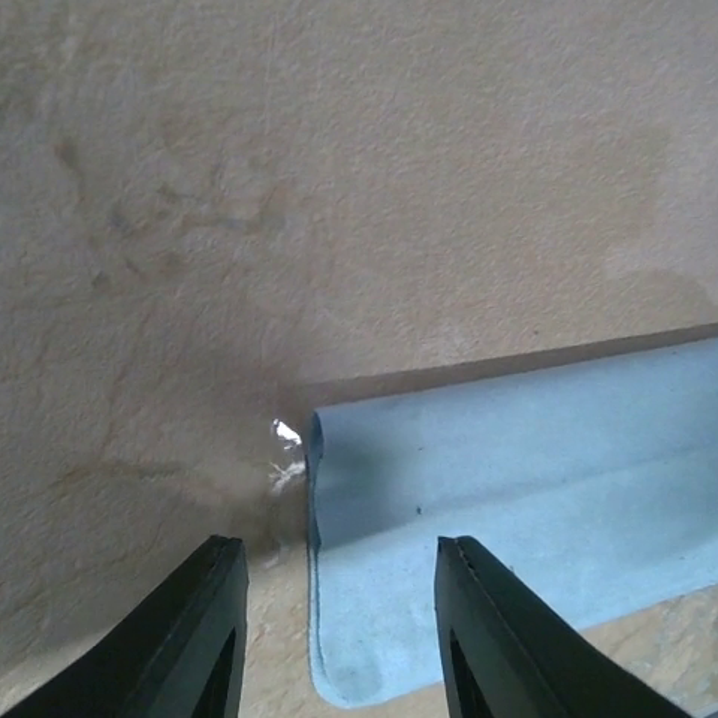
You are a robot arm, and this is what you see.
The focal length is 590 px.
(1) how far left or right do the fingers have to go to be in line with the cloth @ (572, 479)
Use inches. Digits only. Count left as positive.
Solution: -1.9
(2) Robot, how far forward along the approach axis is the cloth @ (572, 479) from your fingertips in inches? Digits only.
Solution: 1.1
